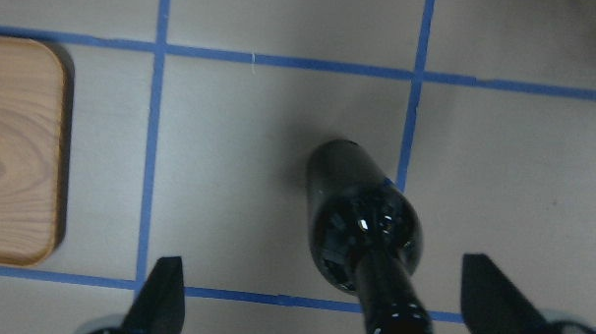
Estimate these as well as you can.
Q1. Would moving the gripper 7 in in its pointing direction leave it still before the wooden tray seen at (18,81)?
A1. yes

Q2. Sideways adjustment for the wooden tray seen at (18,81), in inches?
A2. Just about 10.4 in left.

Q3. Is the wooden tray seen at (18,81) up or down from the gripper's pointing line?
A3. Shift up.

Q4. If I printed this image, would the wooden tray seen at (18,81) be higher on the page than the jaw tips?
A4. Yes.

